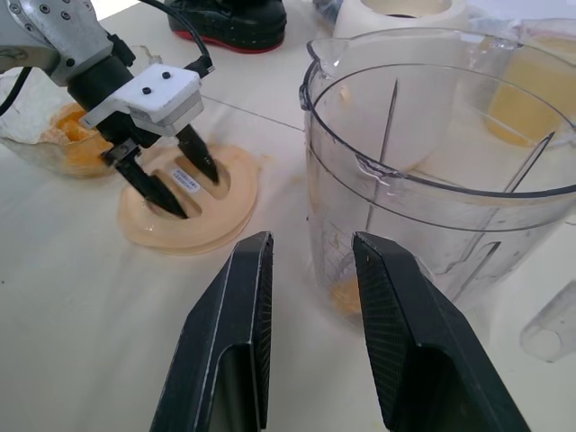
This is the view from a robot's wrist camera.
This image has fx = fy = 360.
### What's the distance from my viewpoint to point (152, 327)?
A: 70 millimeters
B: 266 millimeters
C: 521 millimeters
D: 136 millimeters
B

### what's the real distance point (133, 142) to point (124, 238)
A: 135 millimeters
B: 66 millimeters
C: 94 millimeters
D: 193 millimeters
C

### Point (152, 327) and point (225, 303): distance?
A: 69 millimeters
B: 126 millimeters
C: 230 millimeters
C

### point (40, 197) further from lens than point (187, 245)
A: Yes
B: No
A

